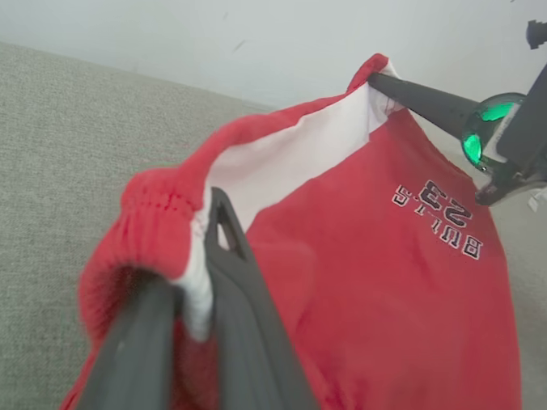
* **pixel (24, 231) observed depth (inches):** 6.0
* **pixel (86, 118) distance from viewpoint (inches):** 9.2
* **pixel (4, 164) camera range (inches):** 6.7
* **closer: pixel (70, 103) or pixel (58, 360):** pixel (58, 360)
